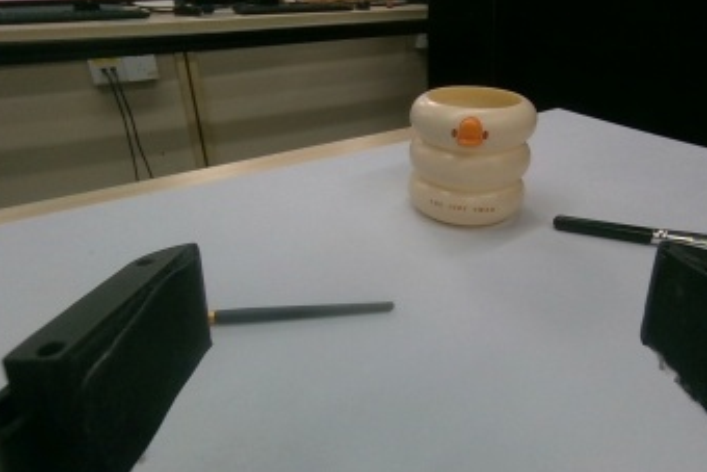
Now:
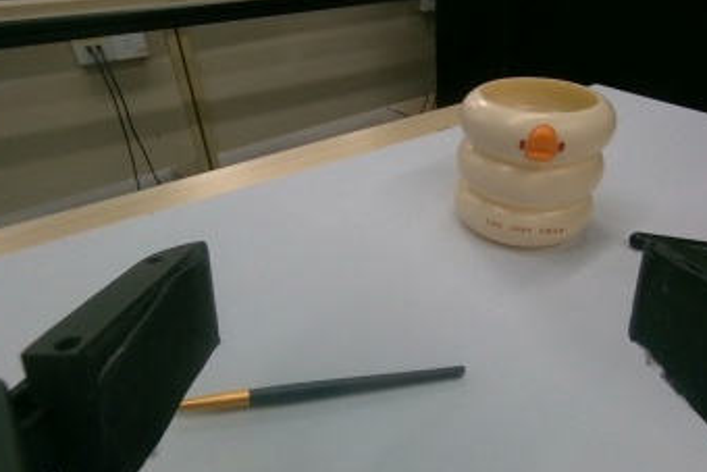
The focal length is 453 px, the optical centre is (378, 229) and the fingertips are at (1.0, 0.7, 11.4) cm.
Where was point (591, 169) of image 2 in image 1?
[519, 158]
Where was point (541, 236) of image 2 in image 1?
[475, 214]
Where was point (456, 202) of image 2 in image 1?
[410, 191]
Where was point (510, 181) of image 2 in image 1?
[449, 167]
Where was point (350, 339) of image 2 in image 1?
[305, 283]
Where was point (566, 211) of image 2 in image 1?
[498, 194]
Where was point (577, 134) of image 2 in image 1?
[500, 125]
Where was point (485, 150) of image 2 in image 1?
[431, 142]
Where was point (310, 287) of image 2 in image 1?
[280, 249]
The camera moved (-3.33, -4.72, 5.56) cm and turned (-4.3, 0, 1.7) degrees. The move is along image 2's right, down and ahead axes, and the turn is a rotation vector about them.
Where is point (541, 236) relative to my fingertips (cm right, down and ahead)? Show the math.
In image 1: (475, 214)
Lens distortion: small
Without the rotation = (475, 214) rotated by (4.3, 0, -1.7) degrees = (475, 177)
Shift in x = 475 - 541 = -66 px
Pixels from centre = 475 - 378 = 97 px
Depth = (focal length × move right - pixels from centre × move ahead) / shift = (453 × (-3.33) - 97 × 5.56) / (-66) = (-1508.49 - 539.32) / (-66) = -2047.81 / (-66) = 31.0 cm
Right of the camera = (x - centre x) × depth / focal length = (541 - 378) × 31.0 / 453 = 11.2 cm
Down from the camera = (y - centre y) × depth / focal length = (236 - 229) × 31.0 / 453 = 0.5 cm
From the fingertips = (right, down, depth) - fingertips = (11.2, 0.5, 31.0) - (1.0, 0.7, 11.4) = (10.2, -0.2, 19.6) cm
If I closed now, would that point be between the fingertips? no
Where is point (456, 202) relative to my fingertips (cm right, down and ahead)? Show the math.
In image 1: (410, 191)
Lens distortion: small
Without the rotation = (410, 191) rotated by (4.3, 0, -1.7) degrees = (409, 156)
Shift in x = 409 - 456 = -47 px
Pixels from centre = 409 - 378 = 31 px
Depth = (focal length × move right - pixels from centre × move ahead) / shift = (453 × (-3.33) - 31 × 5.56) / (-47) = (-1508.49 - 172.36) / (-47) = -1680.85 / (-47) = 35.8 cm
Right of the camera = (x - centre x) × depth / focal length = (456 - 378) × 35.8 / 453 = 6.2 cm
Down from the camera = (y - centre y) × depth / focal length = (202 - 229) × 35.8 / 453 = -2.1 cm
From the fingertips = (right, down, depth) - fingertips = (6.2, -2.1, 35.8) - (1.0, 0.7, 11.4) = (5.2, -2.8, 24.4) cm
If I closed now, would that point be between the fingertips? no
